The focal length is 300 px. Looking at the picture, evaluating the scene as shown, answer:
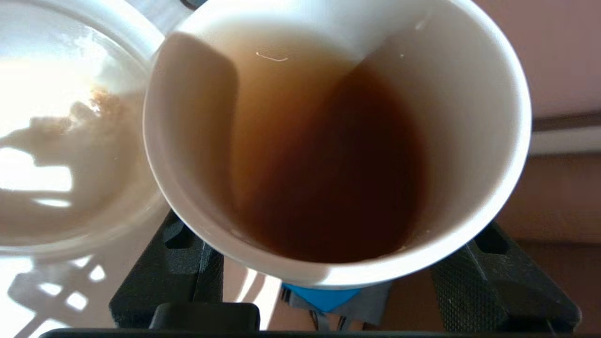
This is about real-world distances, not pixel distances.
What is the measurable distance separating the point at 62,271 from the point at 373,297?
0.712 metres

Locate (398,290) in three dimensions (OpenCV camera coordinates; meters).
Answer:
(0.230, 0.284, 0.725)

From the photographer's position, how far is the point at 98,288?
0.567ft

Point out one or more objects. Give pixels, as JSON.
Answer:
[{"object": "tilted cup", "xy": [493, 93]}]

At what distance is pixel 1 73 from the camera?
0.159m

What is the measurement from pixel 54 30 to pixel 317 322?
0.694m

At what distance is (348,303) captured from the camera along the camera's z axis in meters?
0.734

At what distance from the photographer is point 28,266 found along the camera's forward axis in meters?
0.156

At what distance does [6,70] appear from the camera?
0.161 m

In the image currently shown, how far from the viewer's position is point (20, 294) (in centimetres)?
15.3

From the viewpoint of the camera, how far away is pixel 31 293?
155mm

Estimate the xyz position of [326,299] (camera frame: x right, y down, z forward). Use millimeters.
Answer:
(51, 276, 654)

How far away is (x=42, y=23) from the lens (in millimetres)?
163

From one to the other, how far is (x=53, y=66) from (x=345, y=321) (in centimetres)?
76.4
